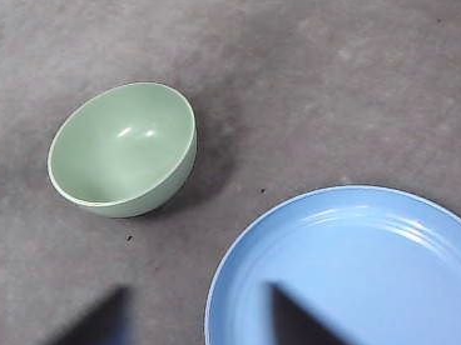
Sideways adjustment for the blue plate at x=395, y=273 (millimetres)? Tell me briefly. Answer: 142mm right, roughly.
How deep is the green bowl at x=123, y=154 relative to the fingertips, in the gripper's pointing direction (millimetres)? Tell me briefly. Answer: Still 412mm.
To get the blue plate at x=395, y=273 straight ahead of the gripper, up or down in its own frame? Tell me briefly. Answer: You'd move down.
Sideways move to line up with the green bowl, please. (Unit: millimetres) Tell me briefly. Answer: About 70mm left, I think.
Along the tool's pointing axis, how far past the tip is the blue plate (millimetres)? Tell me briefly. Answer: Roughly 244mm.
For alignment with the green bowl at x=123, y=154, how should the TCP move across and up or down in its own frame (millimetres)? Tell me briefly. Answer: Move the gripper 70mm left and 116mm down.
